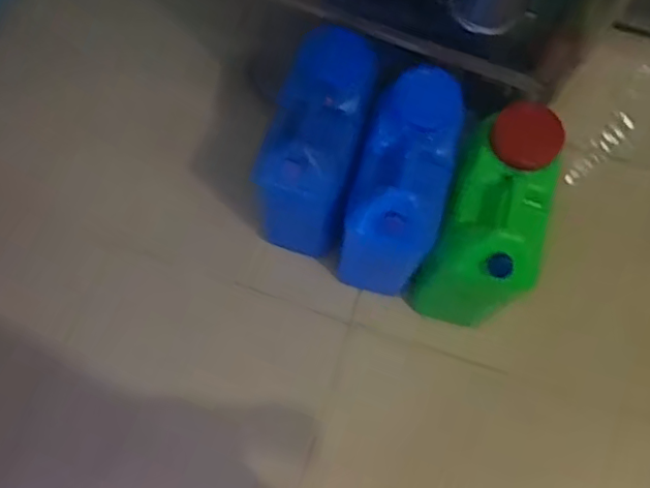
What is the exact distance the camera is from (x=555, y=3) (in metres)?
1.129

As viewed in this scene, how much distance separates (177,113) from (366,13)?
54.0 centimetres

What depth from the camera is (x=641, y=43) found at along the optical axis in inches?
60.54

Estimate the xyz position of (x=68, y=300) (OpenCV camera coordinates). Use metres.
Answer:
(-0.616, 0.135, 1.416)

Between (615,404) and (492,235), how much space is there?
2.159 feet

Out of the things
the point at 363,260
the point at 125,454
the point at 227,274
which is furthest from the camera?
the point at 227,274

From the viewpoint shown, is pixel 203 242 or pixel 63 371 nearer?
pixel 63 371

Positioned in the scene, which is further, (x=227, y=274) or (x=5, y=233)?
(x=227, y=274)

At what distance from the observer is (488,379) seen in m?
1.545

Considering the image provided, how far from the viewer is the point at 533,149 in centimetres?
103.4

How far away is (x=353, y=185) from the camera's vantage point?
1144mm

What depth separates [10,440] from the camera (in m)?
1.310

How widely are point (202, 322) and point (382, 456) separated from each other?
1.874 ft

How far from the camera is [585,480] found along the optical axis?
139.3 centimetres

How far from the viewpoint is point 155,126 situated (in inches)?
57.50

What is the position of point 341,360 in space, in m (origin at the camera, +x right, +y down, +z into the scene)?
(0.040, 0.286, 1.485)

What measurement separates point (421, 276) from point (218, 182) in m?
0.606

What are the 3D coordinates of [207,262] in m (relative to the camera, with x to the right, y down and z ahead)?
(-0.306, 0.047, 1.550)

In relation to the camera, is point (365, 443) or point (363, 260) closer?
point (363, 260)

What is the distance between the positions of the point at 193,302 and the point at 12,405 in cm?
47.7

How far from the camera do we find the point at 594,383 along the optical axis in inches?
57.43

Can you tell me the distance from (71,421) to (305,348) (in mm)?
587

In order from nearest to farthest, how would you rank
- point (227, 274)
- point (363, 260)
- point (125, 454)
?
point (363, 260) < point (125, 454) < point (227, 274)
